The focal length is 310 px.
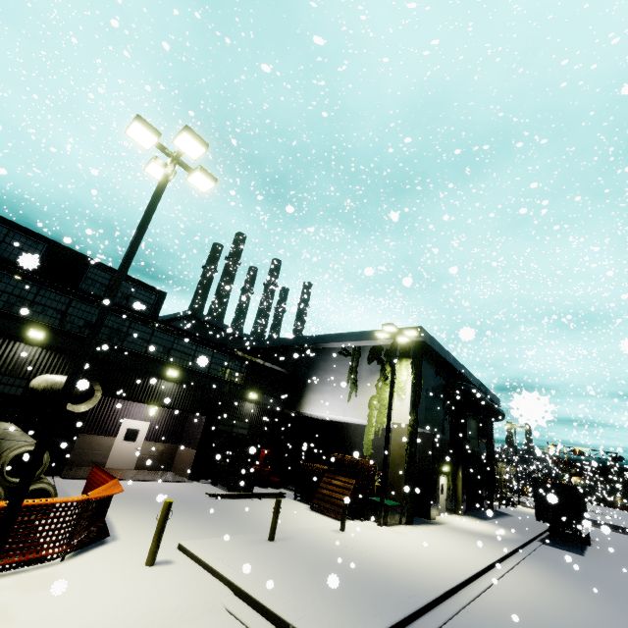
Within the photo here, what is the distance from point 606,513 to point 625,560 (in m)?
70.1

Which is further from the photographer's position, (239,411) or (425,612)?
(239,411)

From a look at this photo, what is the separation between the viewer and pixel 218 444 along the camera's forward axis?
19.1 metres

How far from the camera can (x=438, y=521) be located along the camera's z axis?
18891 mm

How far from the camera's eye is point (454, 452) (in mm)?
24203

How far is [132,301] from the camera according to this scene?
63.1 ft

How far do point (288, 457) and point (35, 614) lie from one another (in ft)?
72.6

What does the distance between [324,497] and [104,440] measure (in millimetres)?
11788

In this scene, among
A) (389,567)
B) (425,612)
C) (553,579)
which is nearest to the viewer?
(425,612)

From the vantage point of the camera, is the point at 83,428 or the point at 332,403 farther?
the point at 332,403

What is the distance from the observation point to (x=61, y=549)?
666 centimetres

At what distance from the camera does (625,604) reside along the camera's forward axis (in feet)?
37.1

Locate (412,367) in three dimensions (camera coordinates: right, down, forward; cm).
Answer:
(592, 321, 1884)

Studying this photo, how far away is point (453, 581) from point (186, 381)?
14.9 meters

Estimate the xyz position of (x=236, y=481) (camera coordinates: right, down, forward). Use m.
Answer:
(-4.04, 8.77, 16.45)

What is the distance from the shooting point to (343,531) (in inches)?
499

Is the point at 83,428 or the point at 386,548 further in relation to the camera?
the point at 83,428

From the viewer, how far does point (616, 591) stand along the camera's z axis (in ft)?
41.9

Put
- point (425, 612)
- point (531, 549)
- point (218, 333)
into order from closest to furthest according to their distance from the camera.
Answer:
point (425, 612) → point (531, 549) → point (218, 333)

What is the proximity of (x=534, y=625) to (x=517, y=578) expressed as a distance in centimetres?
450

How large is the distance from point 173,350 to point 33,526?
11.9 meters

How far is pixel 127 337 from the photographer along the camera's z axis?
16.0 meters

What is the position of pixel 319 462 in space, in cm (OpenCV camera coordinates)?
(44, 1207, 2548)
